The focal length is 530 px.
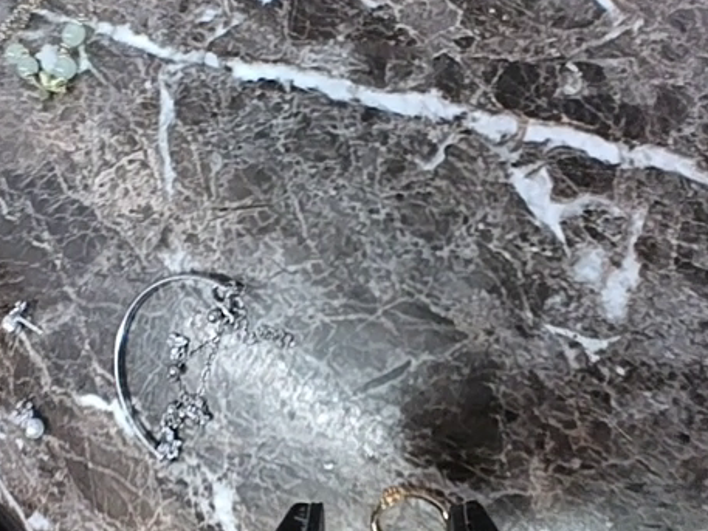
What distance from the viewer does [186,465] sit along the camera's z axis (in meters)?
0.15

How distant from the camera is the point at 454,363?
0.12 m

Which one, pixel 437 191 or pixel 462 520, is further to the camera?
pixel 437 191

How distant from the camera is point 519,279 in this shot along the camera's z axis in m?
0.12

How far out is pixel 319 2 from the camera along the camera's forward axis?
0.14 meters

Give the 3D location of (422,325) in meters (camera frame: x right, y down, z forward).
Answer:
(0.016, 0.015, 0.127)

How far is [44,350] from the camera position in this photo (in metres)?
0.16

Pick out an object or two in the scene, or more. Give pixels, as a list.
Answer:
- small gold ring (412,522)
- fine chain (174,366)

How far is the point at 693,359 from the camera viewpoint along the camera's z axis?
4.30 inches

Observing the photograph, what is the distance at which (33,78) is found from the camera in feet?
0.52

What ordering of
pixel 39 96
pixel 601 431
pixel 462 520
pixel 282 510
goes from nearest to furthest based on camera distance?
pixel 462 520
pixel 601 431
pixel 282 510
pixel 39 96

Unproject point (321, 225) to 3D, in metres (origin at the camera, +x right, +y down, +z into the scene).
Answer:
(-0.008, -0.010, 0.134)

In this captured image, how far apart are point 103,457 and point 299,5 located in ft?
0.50

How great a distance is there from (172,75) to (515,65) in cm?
9.9

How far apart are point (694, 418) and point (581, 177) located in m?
0.07

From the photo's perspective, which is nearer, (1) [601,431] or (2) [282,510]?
(1) [601,431]

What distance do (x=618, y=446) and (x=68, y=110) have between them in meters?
0.20

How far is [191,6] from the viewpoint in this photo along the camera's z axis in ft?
0.48
